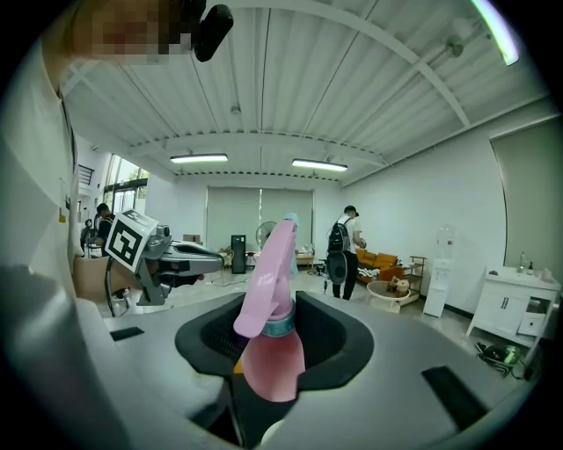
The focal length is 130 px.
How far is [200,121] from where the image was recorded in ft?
5.052

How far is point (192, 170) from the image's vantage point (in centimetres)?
320.2

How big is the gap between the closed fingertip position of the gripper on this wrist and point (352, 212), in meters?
2.037

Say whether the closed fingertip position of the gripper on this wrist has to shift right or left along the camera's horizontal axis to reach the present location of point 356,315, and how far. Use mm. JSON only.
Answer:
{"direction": "right", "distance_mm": 55}

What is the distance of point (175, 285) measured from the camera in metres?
0.196

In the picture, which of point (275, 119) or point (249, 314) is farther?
point (275, 119)

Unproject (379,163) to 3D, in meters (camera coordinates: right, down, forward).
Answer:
(2.100, -1.317, 2.299)

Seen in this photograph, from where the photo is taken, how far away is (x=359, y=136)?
1.859 m

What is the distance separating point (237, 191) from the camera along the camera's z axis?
388.1 centimetres

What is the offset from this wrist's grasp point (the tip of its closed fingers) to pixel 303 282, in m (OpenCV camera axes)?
(0.519, 1.262, 2.722)

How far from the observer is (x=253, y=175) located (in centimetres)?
381.1

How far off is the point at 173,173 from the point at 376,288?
5.557 metres

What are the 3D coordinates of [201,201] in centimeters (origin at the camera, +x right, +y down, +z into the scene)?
(-242.6, -69.1, 362.3)

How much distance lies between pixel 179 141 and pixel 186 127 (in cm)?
32.0

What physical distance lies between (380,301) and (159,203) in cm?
552.6

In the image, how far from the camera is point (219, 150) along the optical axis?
2411 millimetres

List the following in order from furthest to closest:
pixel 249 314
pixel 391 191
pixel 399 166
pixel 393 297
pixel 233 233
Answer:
1. pixel 233 233
2. pixel 391 191
3. pixel 399 166
4. pixel 393 297
5. pixel 249 314

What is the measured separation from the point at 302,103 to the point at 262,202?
114.63 inches

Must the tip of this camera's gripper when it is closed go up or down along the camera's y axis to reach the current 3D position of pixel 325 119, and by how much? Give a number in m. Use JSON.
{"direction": "up", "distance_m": 1.593}

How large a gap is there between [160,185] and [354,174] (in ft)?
18.210

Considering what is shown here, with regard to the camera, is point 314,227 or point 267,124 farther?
point 314,227

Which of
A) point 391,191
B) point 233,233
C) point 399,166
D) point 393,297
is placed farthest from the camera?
point 233,233

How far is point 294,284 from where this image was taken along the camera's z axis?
274.3 cm

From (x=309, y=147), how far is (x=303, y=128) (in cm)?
33.9

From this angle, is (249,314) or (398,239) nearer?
(249,314)

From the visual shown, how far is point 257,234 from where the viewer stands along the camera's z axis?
3839 millimetres

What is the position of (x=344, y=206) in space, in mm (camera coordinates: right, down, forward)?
(2079, -608, 4097)
